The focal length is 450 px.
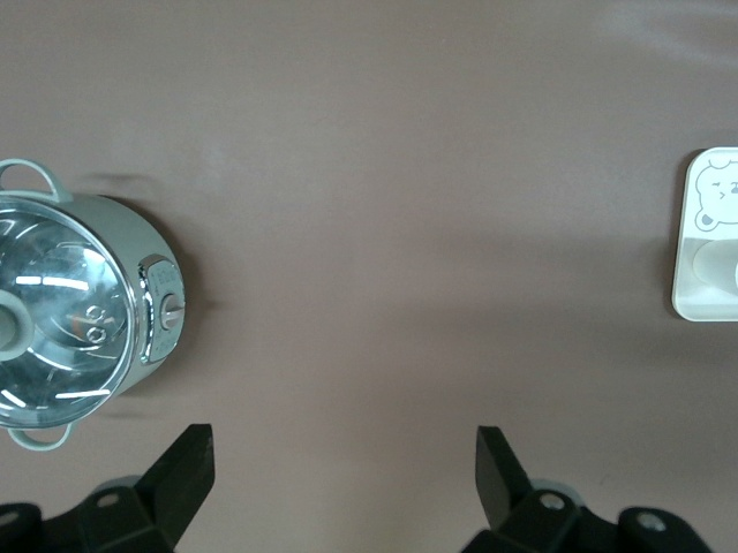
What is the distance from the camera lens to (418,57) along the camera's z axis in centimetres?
53.6

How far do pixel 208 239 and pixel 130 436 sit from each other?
0.300 meters

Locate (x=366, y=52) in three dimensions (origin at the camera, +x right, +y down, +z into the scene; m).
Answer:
(-0.008, -0.276, 0.535)

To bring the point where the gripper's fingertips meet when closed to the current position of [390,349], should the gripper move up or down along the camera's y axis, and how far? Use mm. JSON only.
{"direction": "down", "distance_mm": 29}

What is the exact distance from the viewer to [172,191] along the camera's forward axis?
56.0cm

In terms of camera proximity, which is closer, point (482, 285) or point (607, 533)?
point (607, 533)

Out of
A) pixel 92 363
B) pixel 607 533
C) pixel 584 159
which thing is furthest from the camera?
pixel 584 159

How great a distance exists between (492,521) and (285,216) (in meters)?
0.483

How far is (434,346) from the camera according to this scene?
1.957 feet

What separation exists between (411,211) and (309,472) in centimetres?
38.8

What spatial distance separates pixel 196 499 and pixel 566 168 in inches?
21.97

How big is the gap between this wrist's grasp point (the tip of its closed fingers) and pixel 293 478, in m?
0.521

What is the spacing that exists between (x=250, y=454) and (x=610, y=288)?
0.537 meters

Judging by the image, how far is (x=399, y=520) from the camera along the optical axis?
0.639 m

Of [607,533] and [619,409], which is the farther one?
[619,409]

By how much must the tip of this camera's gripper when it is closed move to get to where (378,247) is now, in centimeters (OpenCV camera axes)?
(1.8, -10.6, 41.0)

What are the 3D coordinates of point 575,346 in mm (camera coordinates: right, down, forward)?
(273, 87, 598)

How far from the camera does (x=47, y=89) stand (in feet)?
1.766

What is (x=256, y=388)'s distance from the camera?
605mm

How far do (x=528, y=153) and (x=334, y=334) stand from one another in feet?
1.108

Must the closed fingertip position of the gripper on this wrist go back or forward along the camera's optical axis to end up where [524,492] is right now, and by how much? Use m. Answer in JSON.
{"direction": "back", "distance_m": 0.050}

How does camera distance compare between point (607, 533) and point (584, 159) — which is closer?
point (607, 533)

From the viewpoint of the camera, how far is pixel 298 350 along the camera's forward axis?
596mm

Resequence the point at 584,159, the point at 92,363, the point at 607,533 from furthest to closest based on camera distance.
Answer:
the point at 584,159 > the point at 92,363 > the point at 607,533

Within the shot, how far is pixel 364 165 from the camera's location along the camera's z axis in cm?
55.7

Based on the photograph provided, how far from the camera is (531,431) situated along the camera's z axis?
0.618 meters

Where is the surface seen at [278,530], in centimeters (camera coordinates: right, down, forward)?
(-13.6, 36.0, 64.1)
